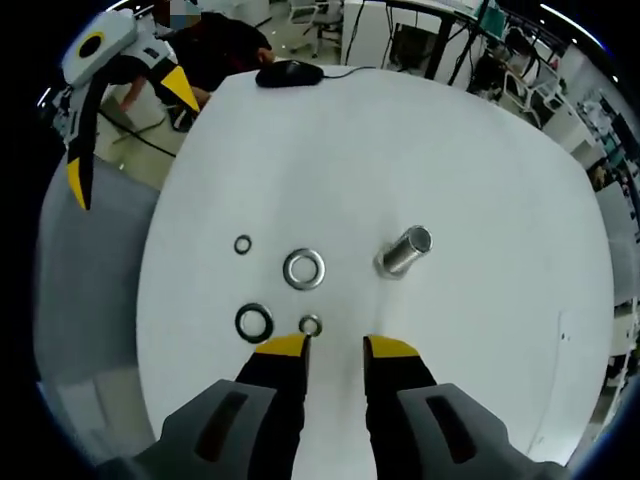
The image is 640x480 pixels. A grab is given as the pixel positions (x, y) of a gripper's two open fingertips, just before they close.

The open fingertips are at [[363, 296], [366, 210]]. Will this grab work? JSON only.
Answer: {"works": false, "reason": "misses"}

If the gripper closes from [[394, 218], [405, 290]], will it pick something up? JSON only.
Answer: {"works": true}

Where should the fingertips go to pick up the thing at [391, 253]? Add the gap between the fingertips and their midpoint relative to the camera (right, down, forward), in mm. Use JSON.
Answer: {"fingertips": [[402, 280], [404, 227]], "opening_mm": 39, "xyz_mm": [54, 6, 143]}

